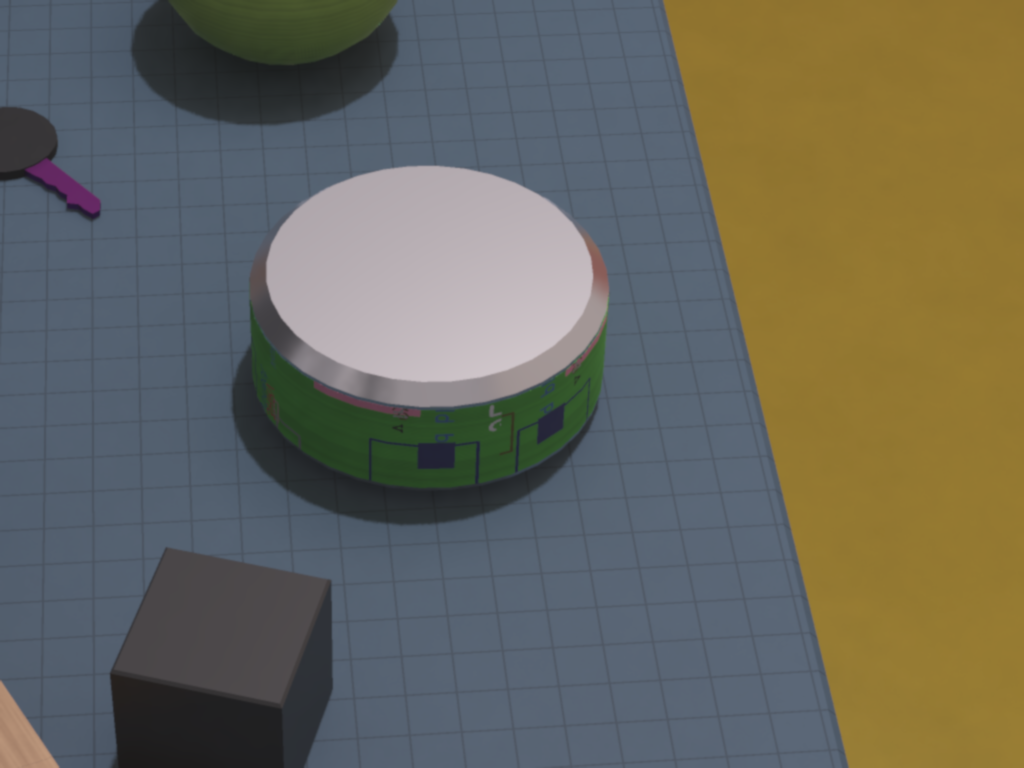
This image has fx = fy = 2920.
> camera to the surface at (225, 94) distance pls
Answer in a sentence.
From the look of it, the surface at (225, 94) is 789 millimeters from the camera.
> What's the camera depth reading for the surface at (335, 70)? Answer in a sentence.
From where the picture was taken, the surface at (335, 70) is about 798 millimeters away.
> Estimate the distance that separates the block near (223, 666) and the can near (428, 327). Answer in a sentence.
The can near (428, 327) lies at a distance from the block near (223, 666) of about 113 millimeters.
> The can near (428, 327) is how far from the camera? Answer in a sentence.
From the look of it, the can near (428, 327) is 672 millimeters from the camera.
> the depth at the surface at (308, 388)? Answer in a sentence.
The range from the camera to the surface at (308, 388) is 668 millimeters.
